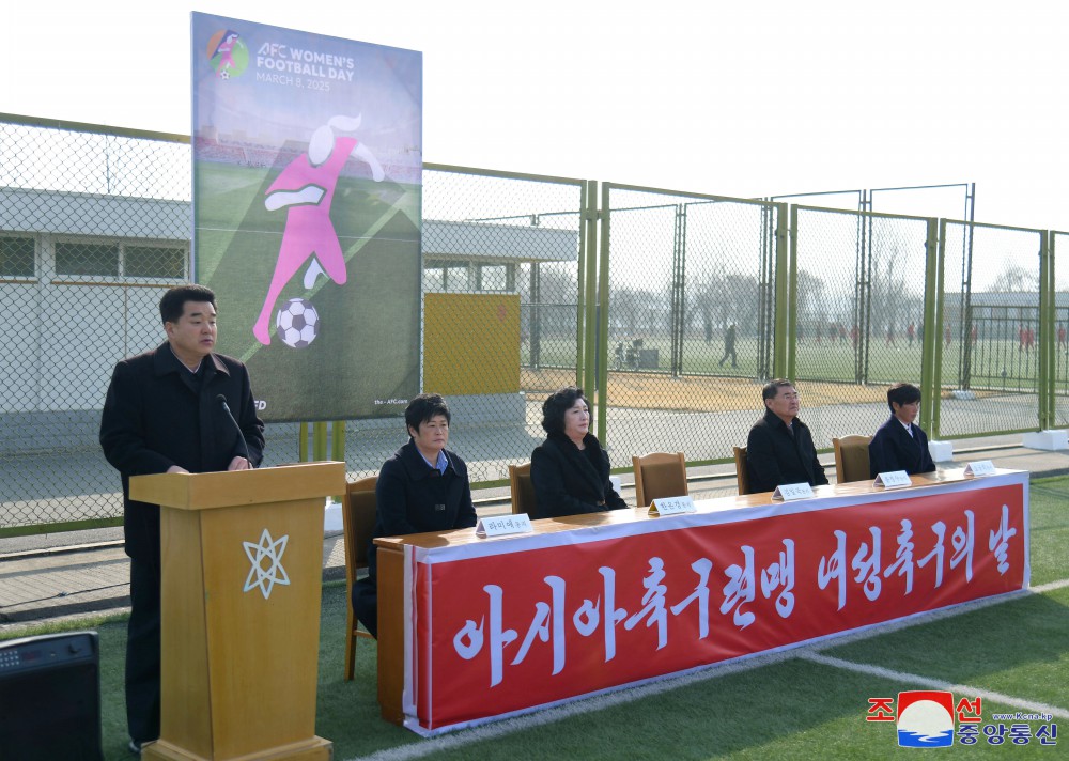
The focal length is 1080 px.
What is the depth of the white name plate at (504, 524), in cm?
437.1
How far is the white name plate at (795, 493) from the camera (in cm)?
548.4
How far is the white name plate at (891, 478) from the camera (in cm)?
600.4
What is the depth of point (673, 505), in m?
4.961
